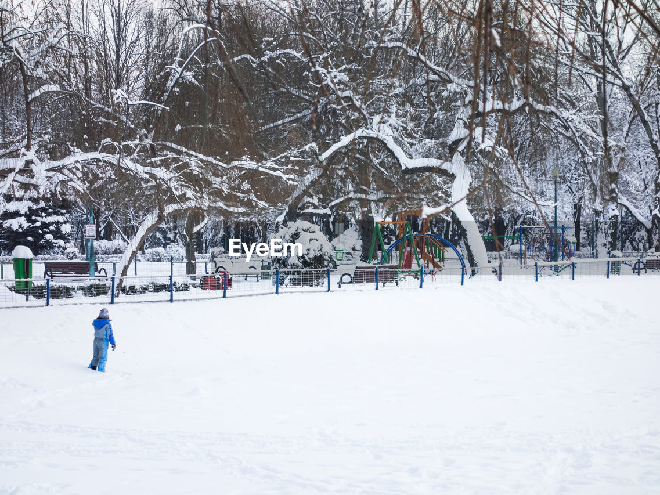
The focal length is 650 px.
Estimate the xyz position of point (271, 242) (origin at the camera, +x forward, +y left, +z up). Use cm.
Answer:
(2788, 251, 20)

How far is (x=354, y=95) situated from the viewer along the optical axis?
80.0ft

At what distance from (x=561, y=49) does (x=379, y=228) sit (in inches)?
1064

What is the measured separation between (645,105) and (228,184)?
1050 inches

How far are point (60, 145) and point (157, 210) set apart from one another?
567 centimetres

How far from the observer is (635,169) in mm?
44767

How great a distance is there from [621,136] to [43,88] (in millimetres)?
32453

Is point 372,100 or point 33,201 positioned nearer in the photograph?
point 372,100

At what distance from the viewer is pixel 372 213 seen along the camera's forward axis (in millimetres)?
32275

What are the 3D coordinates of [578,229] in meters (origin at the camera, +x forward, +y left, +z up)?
(46.04, -17.50, 1.27)

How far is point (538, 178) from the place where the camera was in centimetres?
3381

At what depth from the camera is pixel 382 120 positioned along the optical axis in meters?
1.54

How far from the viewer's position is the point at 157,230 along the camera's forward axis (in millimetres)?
55277

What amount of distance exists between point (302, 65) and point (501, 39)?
2112 centimetres

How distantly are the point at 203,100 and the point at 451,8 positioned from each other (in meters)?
1.14

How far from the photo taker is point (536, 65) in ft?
8.58

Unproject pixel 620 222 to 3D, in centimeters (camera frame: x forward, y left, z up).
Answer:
(4626, -2057, 176)

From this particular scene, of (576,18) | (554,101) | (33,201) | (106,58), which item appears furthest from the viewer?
(33,201)

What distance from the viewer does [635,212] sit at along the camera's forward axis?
38.8 metres

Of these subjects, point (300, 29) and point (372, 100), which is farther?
point (372, 100)

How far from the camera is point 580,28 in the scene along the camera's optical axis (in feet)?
6.10

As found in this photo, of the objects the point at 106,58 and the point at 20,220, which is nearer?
the point at 106,58

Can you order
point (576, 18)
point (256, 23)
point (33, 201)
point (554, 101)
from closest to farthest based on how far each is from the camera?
point (576, 18) → point (554, 101) → point (256, 23) → point (33, 201)
